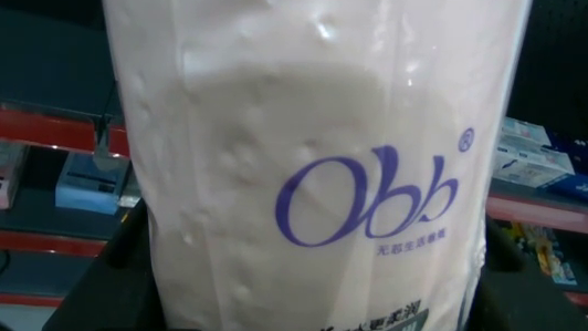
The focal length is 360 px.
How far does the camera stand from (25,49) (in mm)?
399

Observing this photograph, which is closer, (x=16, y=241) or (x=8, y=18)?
(x=8, y=18)

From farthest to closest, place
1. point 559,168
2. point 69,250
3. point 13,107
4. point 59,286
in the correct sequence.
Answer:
point 59,286 > point 69,250 > point 559,168 > point 13,107

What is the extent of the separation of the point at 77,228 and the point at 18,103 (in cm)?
41.2

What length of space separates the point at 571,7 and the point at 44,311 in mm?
1385

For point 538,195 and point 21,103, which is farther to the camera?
point 538,195

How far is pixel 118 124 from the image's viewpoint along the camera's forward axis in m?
0.393

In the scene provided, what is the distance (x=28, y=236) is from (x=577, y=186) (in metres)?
0.951

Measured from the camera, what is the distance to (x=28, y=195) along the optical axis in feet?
2.258

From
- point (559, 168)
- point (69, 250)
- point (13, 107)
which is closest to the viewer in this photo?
point (13, 107)

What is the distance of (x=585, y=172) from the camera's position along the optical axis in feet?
1.860

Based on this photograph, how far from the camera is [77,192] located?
694mm

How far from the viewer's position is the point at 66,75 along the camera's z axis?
15.77 inches

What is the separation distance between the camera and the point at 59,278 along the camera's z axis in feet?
3.157

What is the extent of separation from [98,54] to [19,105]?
0.360 ft

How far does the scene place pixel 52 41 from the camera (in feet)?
1.365

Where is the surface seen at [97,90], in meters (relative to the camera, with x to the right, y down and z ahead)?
(-0.226, -0.087, 0.405)

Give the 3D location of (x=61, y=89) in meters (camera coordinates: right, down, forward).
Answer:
(-0.260, -0.085, 0.389)

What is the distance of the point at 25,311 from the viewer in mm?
947

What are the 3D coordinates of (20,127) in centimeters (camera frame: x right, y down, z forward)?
(-29.7, -4.1, 37.3)

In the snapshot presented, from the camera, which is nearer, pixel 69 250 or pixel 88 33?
pixel 88 33

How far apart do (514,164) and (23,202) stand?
86.3 centimetres

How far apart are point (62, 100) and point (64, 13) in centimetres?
13.6
